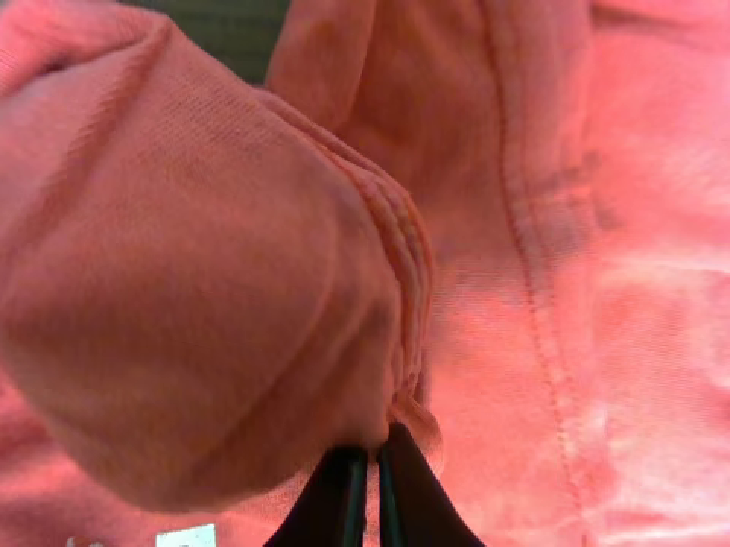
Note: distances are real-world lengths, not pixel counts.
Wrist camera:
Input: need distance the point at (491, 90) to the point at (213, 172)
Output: approximately 6.9 centimetres
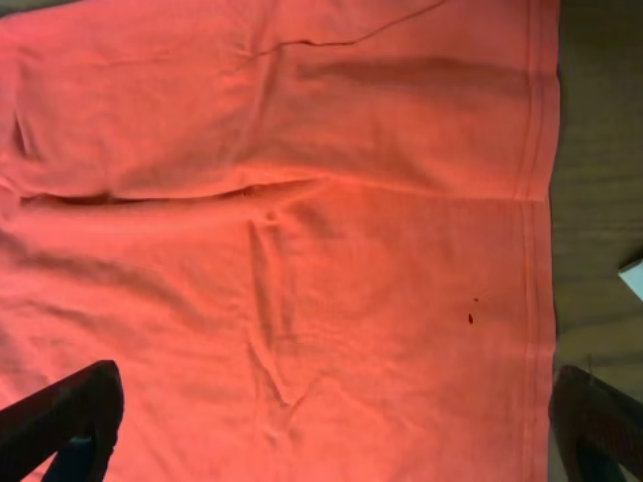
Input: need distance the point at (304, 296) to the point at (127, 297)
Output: approximately 12.5 centimetres
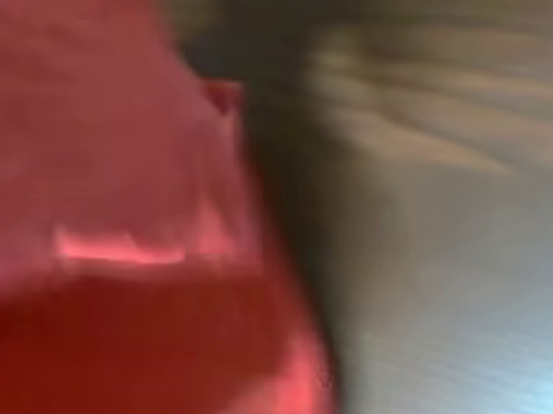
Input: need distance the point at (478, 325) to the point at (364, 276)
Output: approximately 5.7 centimetres
